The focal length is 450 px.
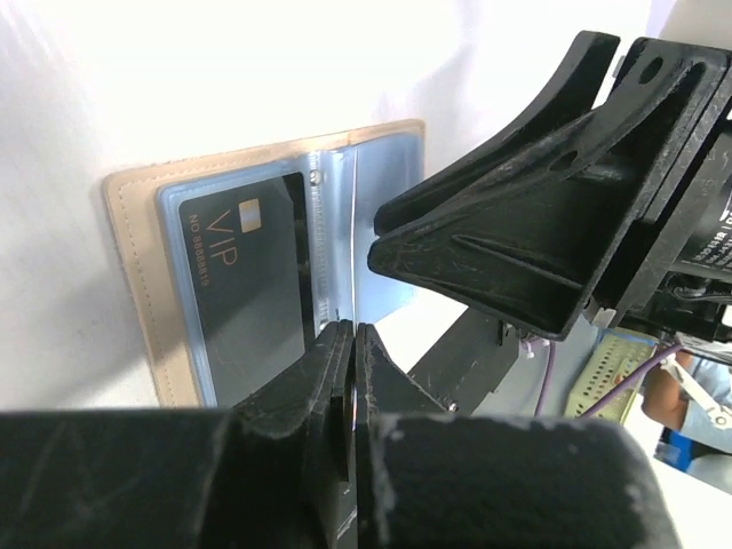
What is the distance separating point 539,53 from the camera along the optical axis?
0.313m

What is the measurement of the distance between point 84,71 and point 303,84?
76 millimetres

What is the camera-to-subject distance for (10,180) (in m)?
0.111

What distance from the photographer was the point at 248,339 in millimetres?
176

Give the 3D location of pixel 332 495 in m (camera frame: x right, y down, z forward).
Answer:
(-0.007, 0.040, 0.083)

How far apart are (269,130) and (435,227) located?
71 millimetres

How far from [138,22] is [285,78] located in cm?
5.2

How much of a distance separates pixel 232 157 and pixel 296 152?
0.029 m

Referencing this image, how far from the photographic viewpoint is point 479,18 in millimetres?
247

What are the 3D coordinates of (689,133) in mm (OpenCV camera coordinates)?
(94, -43, 131)

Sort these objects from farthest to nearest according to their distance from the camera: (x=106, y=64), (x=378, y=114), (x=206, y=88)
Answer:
(x=378, y=114) > (x=206, y=88) > (x=106, y=64)

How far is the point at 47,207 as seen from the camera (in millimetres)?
118

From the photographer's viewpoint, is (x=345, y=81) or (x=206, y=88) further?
(x=345, y=81)

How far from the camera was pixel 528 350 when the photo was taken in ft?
1.586

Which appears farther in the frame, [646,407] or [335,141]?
[646,407]

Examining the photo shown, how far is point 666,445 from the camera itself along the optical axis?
2.295 m

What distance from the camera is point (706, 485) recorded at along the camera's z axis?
2149 millimetres

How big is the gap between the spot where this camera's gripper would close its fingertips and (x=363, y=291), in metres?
0.079

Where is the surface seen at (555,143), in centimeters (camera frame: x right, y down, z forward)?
(6.3, -4.6, 15.3)

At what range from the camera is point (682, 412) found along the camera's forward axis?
1.399 metres

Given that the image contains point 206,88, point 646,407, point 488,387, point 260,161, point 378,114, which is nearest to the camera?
point 206,88

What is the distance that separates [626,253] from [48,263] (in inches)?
7.38

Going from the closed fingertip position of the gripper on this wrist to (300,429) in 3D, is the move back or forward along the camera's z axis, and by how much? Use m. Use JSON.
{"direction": "back", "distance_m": 0.090}

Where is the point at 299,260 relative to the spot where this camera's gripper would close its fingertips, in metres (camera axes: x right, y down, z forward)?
(-0.025, -0.024, 0.036)

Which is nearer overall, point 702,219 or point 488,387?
point 702,219

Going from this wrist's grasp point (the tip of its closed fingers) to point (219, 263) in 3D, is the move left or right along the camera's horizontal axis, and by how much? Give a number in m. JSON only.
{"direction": "left", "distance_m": 0.049}

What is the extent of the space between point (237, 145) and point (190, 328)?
0.217 ft
